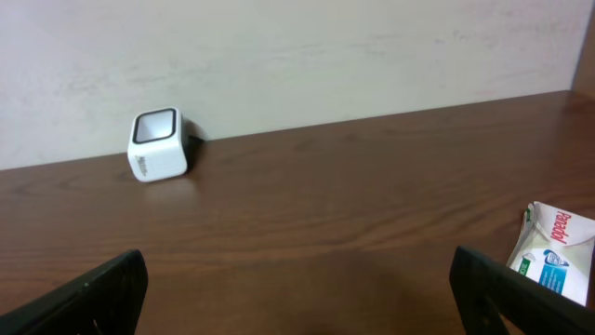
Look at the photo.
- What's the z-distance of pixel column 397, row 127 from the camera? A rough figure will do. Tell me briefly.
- 22 inches.
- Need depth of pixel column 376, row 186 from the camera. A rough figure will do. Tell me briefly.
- Close to 16 inches.
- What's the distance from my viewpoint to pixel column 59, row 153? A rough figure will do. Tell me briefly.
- Approximately 25 inches.
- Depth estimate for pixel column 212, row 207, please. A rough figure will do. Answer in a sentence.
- The camera is 17 inches from pixel column 212, row 207.
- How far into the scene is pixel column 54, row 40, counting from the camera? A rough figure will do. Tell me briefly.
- Close to 21 inches.
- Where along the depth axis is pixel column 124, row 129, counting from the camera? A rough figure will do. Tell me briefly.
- 24 inches.
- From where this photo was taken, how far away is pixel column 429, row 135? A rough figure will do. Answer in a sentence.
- It's 20 inches away.
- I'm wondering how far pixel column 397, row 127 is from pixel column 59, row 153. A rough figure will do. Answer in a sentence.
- My estimate is 27 inches.
